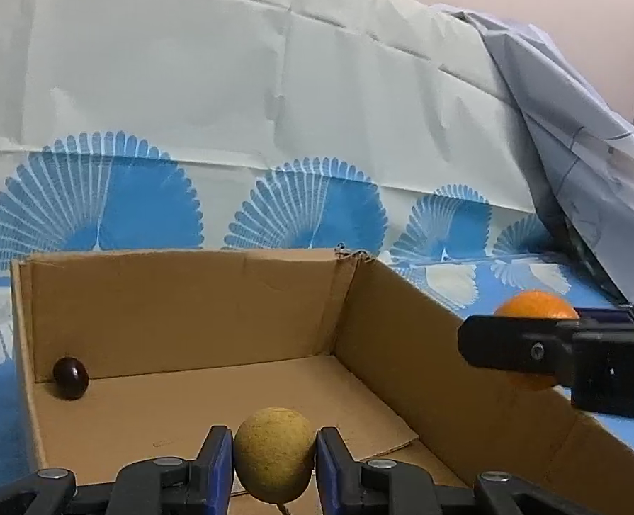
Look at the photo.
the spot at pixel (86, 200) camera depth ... 0.54 metres
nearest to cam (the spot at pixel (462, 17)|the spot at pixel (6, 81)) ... The spot at pixel (6, 81)
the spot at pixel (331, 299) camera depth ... 0.45 metres
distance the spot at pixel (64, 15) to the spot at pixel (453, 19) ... 0.66 metres
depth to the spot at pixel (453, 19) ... 0.86 metres
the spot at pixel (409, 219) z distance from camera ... 0.85 metres
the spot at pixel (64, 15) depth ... 0.48 metres
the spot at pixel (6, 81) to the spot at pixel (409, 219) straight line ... 0.62 metres
